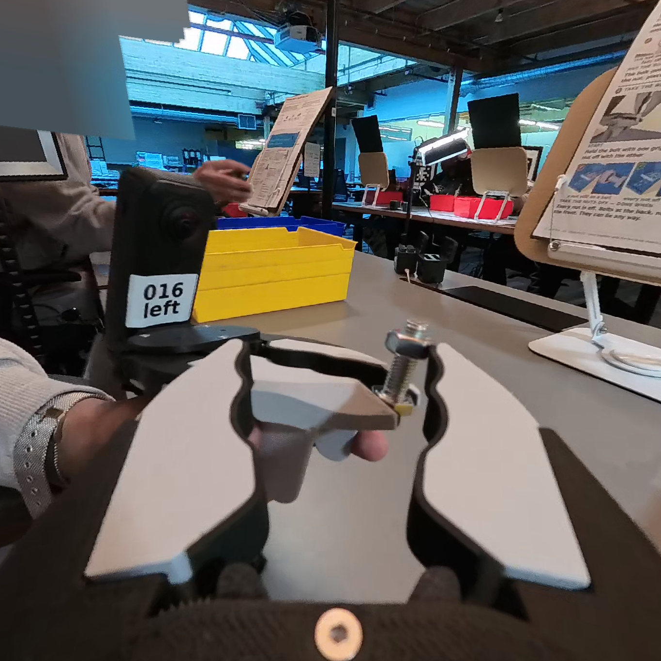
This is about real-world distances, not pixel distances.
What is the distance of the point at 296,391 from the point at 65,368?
1041 mm

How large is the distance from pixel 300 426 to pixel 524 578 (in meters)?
0.099

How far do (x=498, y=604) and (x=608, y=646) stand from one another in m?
0.016

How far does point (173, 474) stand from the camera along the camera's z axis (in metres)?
0.076

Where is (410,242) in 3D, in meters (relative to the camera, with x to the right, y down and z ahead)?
(0.533, -0.563, 2.634)

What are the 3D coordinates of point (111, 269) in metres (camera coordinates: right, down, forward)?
(-0.115, -0.030, 0.212)

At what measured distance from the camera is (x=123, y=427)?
0.290 feet

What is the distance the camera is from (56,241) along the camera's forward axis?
3.133 feet

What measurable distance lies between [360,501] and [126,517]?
224 millimetres

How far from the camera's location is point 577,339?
21.82 inches

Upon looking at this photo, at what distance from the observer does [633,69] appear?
0.461 metres

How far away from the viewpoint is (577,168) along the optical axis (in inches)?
18.61

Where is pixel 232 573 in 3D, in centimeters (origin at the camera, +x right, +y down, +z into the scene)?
(-1.5, 3.8, 5.7)

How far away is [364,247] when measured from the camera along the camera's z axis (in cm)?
403.3

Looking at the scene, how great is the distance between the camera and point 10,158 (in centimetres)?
70.3

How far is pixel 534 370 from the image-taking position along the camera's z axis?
469 millimetres
